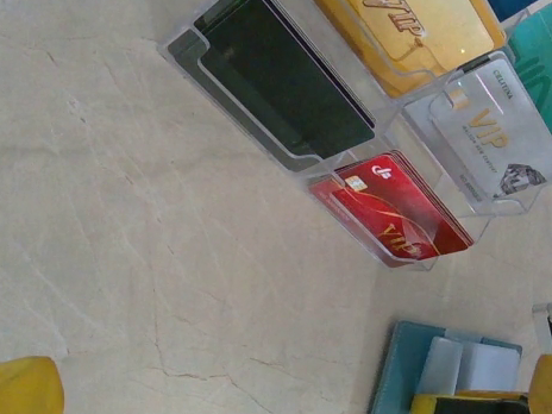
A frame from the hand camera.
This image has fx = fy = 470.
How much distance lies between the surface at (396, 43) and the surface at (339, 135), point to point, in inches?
Estimated: 1.9 inches.
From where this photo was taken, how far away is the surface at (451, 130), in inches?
I'd estimate 9.5 inches.
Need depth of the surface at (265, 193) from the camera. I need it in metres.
Looks like 0.255 metres.
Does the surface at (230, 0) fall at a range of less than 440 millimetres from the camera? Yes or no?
Yes.
